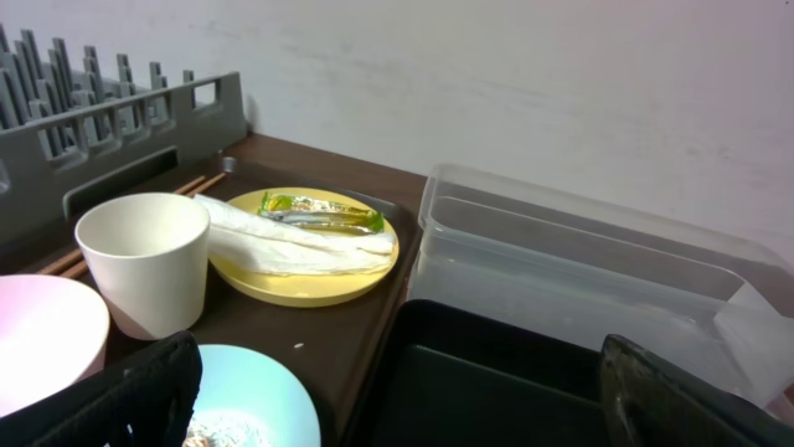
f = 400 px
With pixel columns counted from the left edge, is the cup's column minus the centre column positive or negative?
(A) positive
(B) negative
B
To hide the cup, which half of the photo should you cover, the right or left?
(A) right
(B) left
B
